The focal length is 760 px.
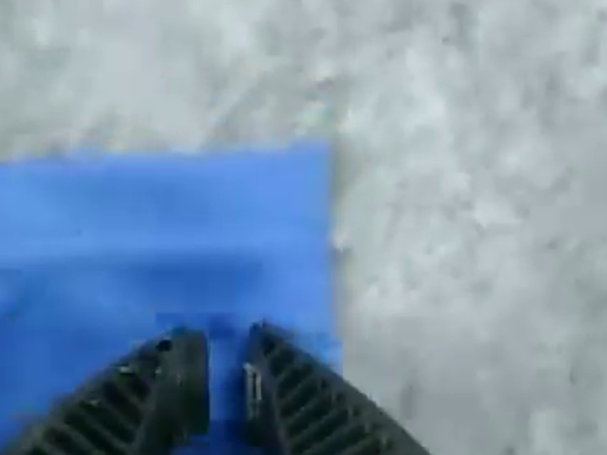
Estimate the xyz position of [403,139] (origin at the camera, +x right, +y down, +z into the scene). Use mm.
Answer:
(16, -14, 125)

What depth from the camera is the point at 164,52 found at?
0.385 feet

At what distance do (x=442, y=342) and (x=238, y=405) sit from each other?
0.125 feet

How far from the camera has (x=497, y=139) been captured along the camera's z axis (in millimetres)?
127

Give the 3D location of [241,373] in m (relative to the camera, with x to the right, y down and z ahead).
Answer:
(-0.010, 0.024, 0.123)

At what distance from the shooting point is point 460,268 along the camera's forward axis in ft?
0.43

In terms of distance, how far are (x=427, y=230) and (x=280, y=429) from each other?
1.76 inches

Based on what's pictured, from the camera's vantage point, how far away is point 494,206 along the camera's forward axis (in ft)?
0.43

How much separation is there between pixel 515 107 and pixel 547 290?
0.03m

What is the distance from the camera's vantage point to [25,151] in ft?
0.39

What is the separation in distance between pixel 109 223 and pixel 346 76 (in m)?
0.04

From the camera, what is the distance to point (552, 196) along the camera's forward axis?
131 mm

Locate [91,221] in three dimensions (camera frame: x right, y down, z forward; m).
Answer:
(-0.033, -0.001, 0.118)

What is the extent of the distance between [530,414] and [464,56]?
0.216 feet

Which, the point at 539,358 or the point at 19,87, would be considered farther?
the point at 539,358

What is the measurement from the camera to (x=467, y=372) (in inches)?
5.42

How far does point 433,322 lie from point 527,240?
0.02 m

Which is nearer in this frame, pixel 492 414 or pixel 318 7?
pixel 318 7

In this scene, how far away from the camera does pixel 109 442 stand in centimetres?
10.1

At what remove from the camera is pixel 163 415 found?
11.1 centimetres
